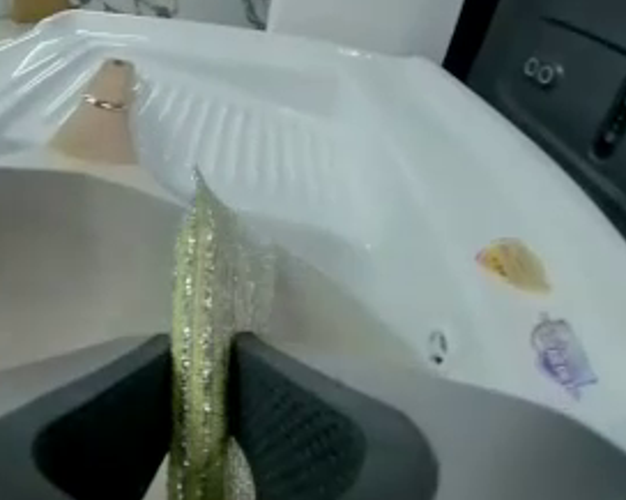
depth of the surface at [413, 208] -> It's about 246 millimetres away.
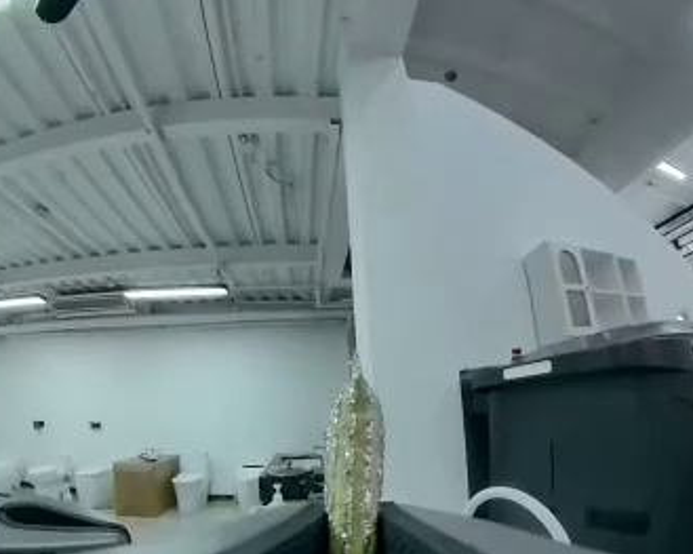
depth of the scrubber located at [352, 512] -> It's about 81 millimetres away.
